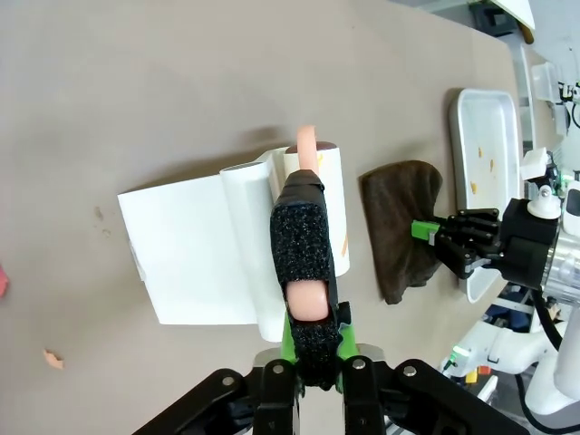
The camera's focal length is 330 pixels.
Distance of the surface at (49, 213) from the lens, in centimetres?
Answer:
17.9 centimetres.
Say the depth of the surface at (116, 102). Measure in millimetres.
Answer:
196 millimetres.
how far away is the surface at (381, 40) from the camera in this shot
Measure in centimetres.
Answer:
33.6 centimetres.
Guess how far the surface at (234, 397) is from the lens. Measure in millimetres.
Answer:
89 millimetres.
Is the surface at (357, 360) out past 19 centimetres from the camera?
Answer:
No.
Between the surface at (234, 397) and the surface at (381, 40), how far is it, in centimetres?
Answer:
38.5 centimetres.
